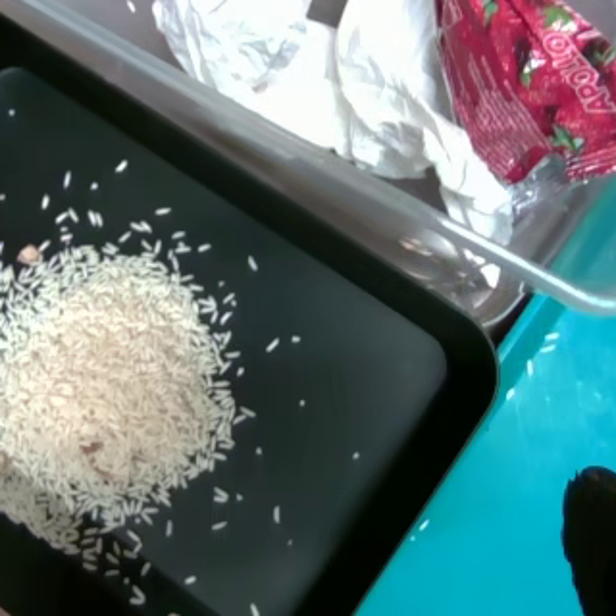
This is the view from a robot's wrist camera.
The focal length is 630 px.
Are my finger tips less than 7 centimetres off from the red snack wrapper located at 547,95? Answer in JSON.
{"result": false}
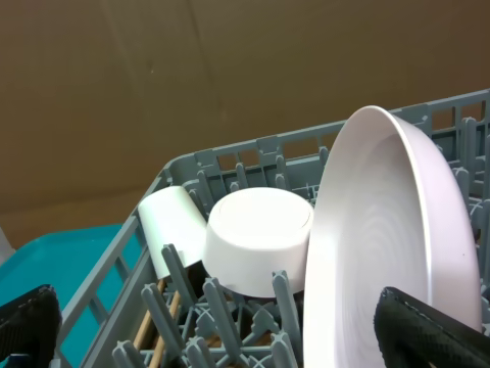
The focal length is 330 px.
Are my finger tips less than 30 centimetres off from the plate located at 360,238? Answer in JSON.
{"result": true}
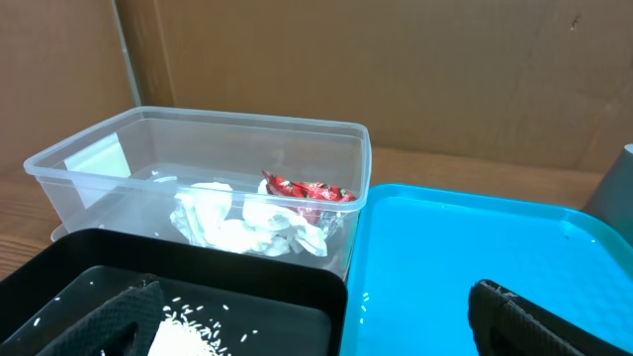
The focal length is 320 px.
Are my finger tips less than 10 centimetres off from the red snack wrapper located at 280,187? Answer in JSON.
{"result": false}
